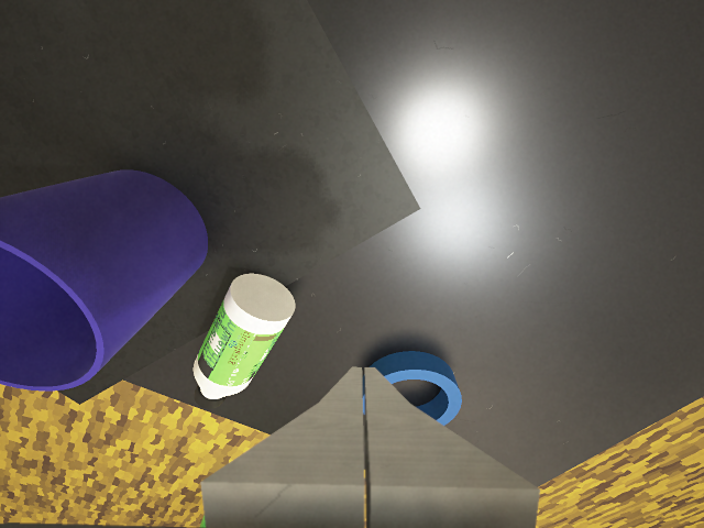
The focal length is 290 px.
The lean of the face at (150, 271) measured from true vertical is 0 degrees.
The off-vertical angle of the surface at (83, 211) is 0 degrees.
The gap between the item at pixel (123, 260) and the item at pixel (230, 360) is 3 cm.
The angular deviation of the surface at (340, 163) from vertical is 90 degrees.
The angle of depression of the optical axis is 62 degrees.
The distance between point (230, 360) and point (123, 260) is 11 cm.
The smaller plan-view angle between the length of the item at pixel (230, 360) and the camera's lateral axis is 59 degrees.
